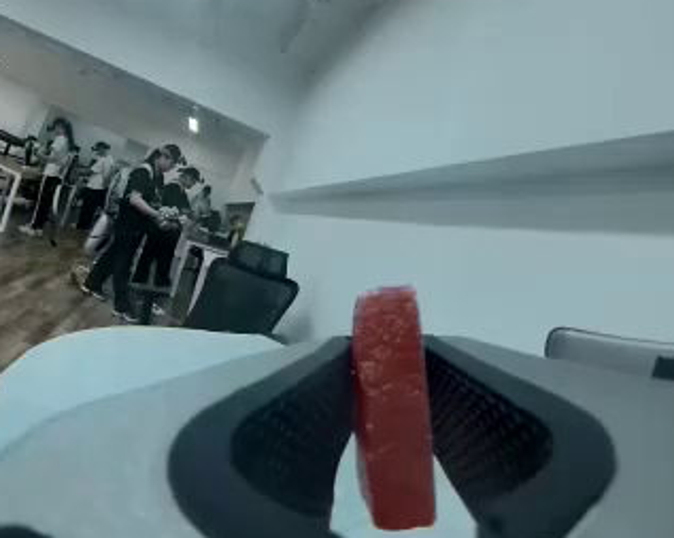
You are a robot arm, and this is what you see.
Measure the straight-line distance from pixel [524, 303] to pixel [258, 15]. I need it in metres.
3.62 metres
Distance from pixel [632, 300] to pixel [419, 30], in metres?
1.52 metres
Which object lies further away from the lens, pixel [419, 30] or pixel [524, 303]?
Pixel [419, 30]
